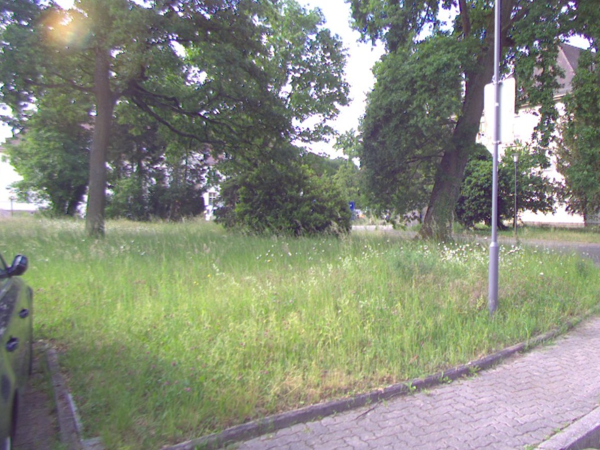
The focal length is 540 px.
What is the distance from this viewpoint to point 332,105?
37964mm

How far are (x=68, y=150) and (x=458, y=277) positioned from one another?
42517 millimetres

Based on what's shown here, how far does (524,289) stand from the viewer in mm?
7124

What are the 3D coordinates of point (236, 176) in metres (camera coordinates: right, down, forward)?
(-3.28, -2.50, 29.50)

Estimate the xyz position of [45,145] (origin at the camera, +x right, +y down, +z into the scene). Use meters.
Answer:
(-18.88, -5.82, 44.06)

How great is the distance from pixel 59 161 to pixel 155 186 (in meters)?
6.64

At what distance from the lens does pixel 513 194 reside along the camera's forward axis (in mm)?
40394

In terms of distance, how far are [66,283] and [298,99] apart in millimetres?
32781

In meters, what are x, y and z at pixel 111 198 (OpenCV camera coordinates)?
(-13.28, -1.85, 41.42)

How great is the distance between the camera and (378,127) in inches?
707

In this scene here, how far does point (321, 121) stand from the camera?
39737mm

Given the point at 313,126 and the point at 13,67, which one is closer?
the point at 13,67

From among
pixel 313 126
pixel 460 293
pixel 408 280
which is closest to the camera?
pixel 460 293

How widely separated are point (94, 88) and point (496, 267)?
16.3 m

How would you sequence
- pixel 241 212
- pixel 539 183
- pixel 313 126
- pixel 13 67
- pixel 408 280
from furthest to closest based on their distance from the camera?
pixel 313 126 > pixel 539 183 > pixel 241 212 > pixel 13 67 > pixel 408 280

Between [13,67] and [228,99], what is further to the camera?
[228,99]

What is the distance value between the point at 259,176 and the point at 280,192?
134 cm

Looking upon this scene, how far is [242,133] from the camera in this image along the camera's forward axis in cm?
2541

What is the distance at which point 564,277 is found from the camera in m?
8.85

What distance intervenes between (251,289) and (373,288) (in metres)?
1.36

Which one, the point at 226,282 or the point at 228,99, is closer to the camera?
the point at 226,282

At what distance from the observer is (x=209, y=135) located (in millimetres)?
26379

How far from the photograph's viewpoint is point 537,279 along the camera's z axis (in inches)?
302
